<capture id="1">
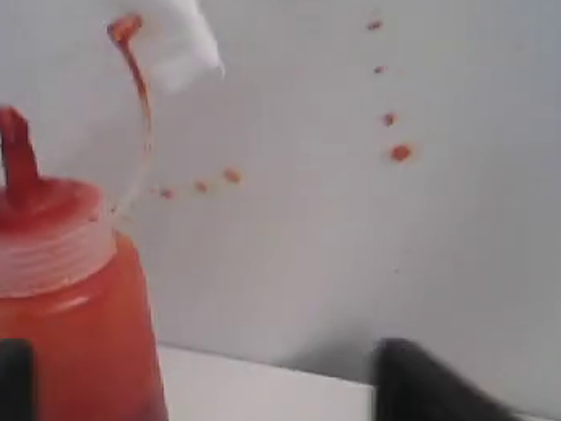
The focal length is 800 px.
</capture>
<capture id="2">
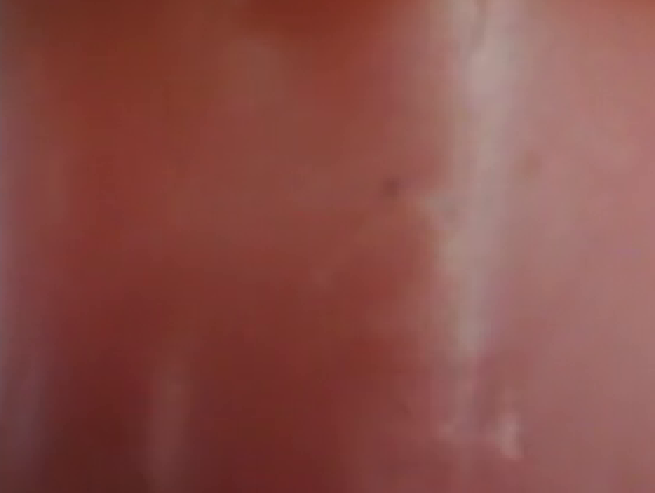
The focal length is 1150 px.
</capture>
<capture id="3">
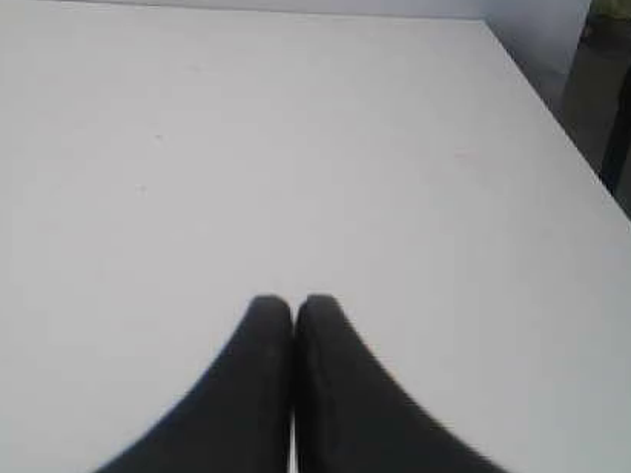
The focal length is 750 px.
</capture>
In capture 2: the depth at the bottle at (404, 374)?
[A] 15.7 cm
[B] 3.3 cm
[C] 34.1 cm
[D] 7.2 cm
[D] 7.2 cm
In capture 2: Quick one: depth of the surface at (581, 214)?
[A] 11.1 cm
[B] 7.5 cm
[B] 7.5 cm
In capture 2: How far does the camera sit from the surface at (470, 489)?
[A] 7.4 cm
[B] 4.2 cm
[A] 7.4 cm
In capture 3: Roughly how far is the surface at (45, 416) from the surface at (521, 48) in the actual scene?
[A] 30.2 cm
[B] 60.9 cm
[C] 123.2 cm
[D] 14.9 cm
[B] 60.9 cm
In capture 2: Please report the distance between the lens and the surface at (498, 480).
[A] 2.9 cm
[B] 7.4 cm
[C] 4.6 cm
[B] 7.4 cm
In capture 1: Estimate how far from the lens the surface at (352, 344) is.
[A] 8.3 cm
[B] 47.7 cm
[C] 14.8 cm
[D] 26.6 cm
[B] 47.7 cm
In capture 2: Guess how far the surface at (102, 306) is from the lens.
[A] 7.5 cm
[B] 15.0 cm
[A] 7.5 cm
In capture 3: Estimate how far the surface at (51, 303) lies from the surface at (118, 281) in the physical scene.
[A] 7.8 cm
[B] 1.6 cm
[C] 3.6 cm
[C] 3.6 cm
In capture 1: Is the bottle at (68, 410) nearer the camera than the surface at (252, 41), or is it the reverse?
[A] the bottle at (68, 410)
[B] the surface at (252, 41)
[A] the bottle at (68, 410)
